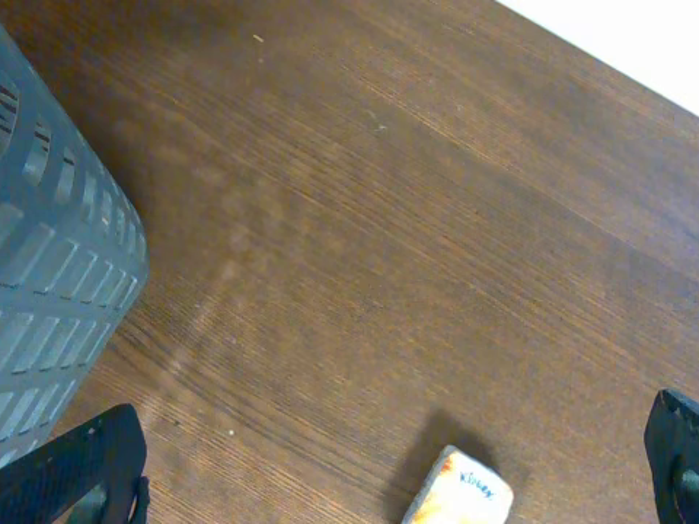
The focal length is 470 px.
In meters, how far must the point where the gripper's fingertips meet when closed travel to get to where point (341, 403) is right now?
0.252

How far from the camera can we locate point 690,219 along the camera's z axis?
38.2 centimetres

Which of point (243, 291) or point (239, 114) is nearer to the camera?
point (243, 291)

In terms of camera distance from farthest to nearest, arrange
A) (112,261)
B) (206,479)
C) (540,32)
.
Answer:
(540,32), (206,479), (112,261)

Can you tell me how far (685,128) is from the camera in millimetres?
402

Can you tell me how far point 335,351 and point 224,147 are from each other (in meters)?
0.180

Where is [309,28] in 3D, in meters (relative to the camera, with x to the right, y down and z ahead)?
(-0.033, -0.200, 0.406)

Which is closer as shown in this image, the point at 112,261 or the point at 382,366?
the point at 112,261

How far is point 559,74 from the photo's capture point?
0.407 meters

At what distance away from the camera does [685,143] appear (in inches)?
15.68

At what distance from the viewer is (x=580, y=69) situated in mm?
410

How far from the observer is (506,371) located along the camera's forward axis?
348 millimetres

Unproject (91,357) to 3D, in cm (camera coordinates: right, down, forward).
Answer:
(-16.8, 6.2, 31.9)

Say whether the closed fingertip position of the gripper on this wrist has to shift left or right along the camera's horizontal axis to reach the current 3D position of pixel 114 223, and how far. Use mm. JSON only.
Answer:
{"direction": "left", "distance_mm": 130}

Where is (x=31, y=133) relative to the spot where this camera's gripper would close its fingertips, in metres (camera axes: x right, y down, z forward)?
(-0.116, -0.079, 0.076)

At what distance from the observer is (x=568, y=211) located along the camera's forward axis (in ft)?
1.243

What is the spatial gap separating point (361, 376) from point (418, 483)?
0.277 ft

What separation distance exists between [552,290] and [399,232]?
13.0cm

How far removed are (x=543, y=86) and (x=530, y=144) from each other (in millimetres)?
59

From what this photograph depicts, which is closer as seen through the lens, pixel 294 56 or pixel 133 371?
pixel 133 371

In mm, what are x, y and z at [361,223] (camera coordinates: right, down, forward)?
(10, -30, 368)

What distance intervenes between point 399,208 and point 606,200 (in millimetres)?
177

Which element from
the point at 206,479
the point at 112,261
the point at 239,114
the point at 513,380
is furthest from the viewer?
the point at 239,114

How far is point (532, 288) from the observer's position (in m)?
0.363

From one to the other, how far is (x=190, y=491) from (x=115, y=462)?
0.882ft

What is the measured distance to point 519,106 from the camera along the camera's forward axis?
398mm

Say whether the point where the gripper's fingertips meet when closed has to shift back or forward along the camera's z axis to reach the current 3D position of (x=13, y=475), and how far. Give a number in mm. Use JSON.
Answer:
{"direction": "back", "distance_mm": 24}
